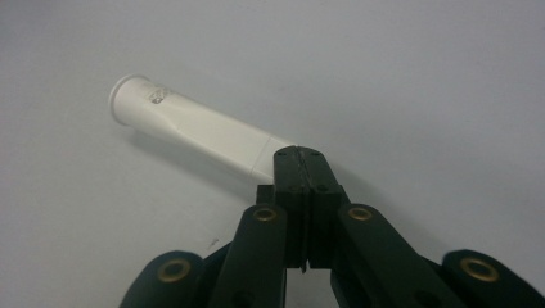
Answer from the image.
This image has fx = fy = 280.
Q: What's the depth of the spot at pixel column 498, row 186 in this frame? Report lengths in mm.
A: Somewhere near 111 millimeters.
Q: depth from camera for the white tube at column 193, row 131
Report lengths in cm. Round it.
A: The depth is 12 centimeters.
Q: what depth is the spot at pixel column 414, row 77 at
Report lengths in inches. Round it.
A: About 5 inches from the camera.
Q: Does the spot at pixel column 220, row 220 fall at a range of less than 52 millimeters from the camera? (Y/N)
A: N.
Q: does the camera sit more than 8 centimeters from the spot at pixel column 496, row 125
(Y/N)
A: Y.
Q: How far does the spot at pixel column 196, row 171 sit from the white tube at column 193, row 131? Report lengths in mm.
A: Somewhere around 21 millimeters.
